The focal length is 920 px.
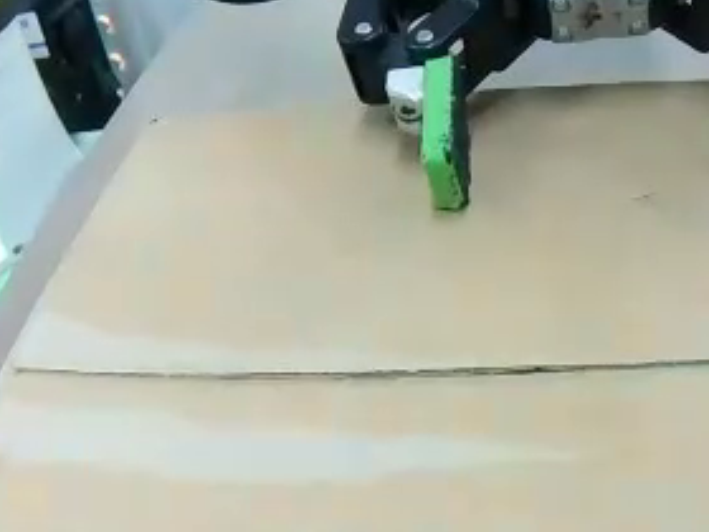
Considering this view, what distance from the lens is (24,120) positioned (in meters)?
0.664

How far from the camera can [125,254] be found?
9.49 inches

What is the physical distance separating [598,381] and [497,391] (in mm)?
21

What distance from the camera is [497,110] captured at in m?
0.269

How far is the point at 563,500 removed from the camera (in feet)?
0.517

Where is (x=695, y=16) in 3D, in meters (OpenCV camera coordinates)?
(0.103, -0.079, 0.264)

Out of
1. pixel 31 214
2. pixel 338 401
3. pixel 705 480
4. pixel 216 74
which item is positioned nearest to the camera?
pixel 705 480

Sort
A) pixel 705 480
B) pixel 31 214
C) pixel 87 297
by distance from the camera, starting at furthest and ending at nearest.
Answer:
pixel 31 214, pixel 87 297, pixel 705 480

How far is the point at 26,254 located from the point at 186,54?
0.211 meters

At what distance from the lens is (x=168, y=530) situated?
0.554ft

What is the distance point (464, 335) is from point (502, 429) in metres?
0.028

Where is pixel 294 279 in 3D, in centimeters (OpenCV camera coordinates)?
(-1.4, 0.3, 22.0)

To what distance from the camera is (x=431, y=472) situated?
0.555ft

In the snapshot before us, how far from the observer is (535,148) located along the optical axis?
0.245 metres

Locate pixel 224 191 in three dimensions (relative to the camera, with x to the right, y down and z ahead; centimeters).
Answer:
(-3.7, -2.1, 25.4)

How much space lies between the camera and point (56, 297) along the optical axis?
0.765ft

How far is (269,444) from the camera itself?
0.182 m

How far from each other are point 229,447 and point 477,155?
10.9 centimetres

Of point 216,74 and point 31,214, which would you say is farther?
point 31,214

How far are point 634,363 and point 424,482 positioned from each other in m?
0.050

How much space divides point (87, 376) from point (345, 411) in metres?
0.065

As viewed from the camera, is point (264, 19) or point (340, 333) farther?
point (264, 19)

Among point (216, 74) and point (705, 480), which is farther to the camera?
point (216, 74)
